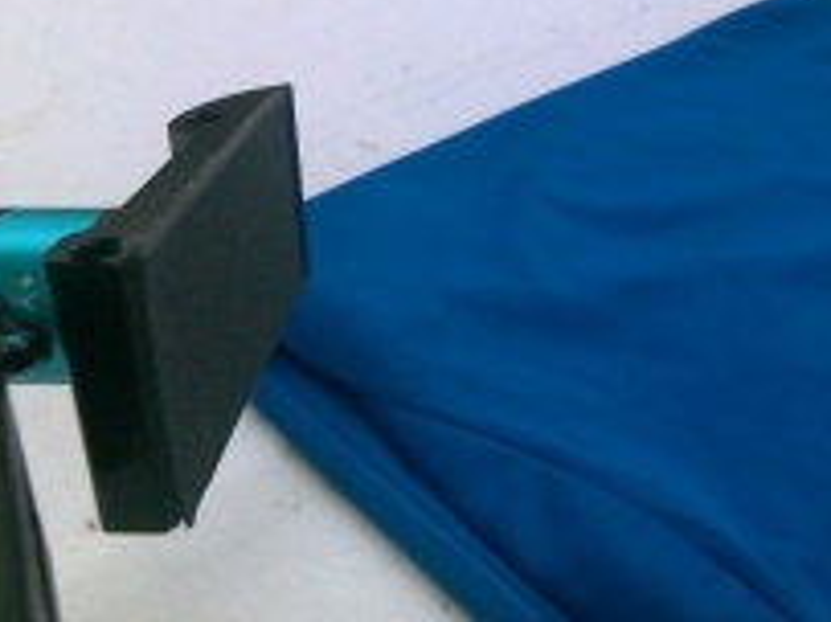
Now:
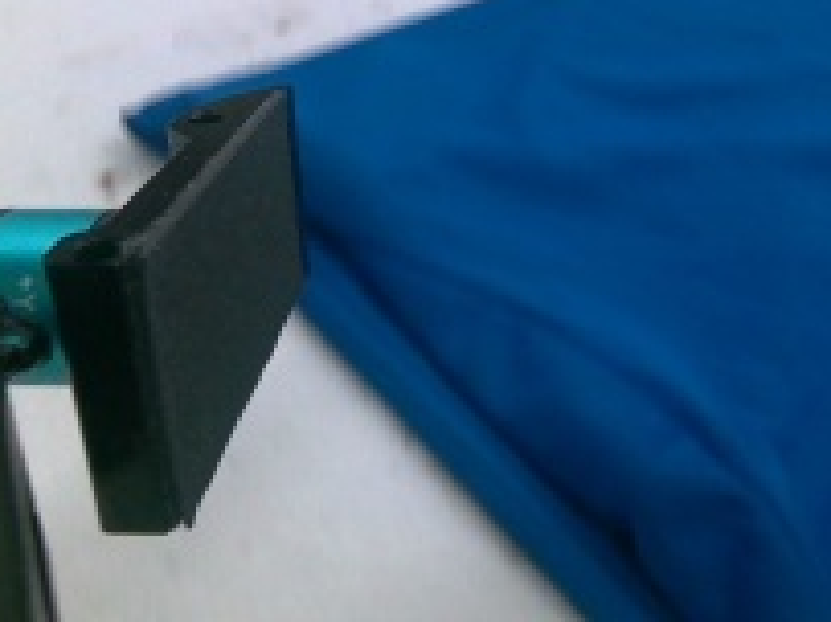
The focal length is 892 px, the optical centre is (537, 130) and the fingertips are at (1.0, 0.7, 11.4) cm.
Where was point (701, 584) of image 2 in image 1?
out of view
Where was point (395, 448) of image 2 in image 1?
[430, 612]
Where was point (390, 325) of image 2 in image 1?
[417, 483]
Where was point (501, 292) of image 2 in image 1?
[523, 437]
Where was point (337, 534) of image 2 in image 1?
out of view
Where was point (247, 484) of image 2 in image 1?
out of view
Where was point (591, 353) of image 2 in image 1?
[619, 494]
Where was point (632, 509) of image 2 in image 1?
out of view
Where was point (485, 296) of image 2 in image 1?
[507, 443]
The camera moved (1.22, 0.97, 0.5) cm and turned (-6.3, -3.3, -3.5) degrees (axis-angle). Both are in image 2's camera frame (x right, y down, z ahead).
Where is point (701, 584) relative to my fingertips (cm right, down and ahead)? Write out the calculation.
Match in image 1: out of view, so can't triangulate
Depth by eye ≈ 14.3 cm
Right of the camera = (x − centre x) × depth / focal length = (701 − 537) × 14.3 / 892 = 2.6 cm
Down from the camera = (y − centre y) × depth / focal length = (584 − 130) × 14.3 / 892 = 7.3 cm
Offset = (right, down, depth) − fingertips = (2.6, 7.3, 14.3) − (1.0, 0.7, 11.4) = (1.6, 6.6, 2.9) cm
If I closed now, would that point be between the fingertips? no
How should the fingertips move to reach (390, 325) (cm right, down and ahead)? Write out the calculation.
Match in image 1: (417, 483)
Lens distortion: small
Corrected for the turn = (417, 483) rotated by (6.3, 3.3, 3.5) degrees = (455, 366)
Shift in x = 455 − 390 = 65 px
Pixels from centre = 455 − 537 = -82 px
Depth = (focal length × move right − pixels from centre × move ahead) / shift = (892 × 1.22 − (-82) × 0.5) / 65 = (1088.24 − (-41)) / 65 = 1129.24 / 65 = 17.4 cm
Right of the camera = (x − centre x) × depth / focal length = (390 − 537) × 17.4 / 892 = -2.9 cm
Down from the camera = (y − centre y) × depth / focal length = (325 − 130) × 17.4 / 892 = 3.8 cm
Offset = (right, down, depth) − fingertips = (-2.9, 3.8, 17.4) − (1.0, 0.7, 11.4) = (-3.9, 3.1, 6.0) cm
If I closed now, would that point be between the fingertips? no
